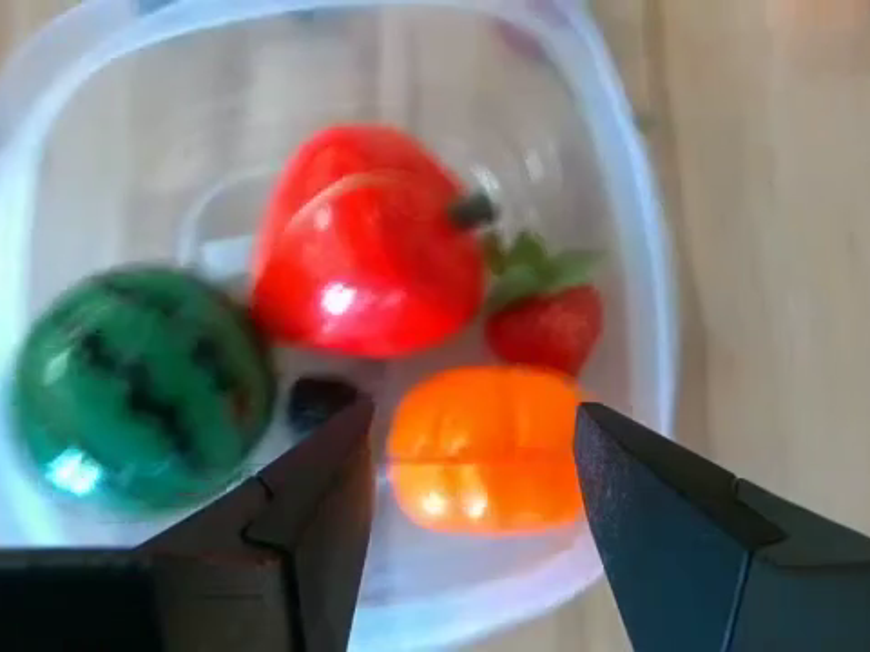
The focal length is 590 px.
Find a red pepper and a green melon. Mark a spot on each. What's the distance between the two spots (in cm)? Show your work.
Red pepper: at (367, 236), depth ~ 13.2 cm
Green melon: at (140, 408), depth ~ 12.5 cm
Offset across the image ~ 6.1 cm
Depth offset = 13.2 - 12.5 = 0.7 cm
Distance = sqrt(offset across the image**2 + depth offset**2) = sqrt(6.1**2 + 0.7**2) = 6.1 cm
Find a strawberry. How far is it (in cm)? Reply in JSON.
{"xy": [548, 326], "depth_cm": 15.9}
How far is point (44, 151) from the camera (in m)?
0.196
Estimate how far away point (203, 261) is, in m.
0.188
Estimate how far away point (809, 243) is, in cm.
18.0
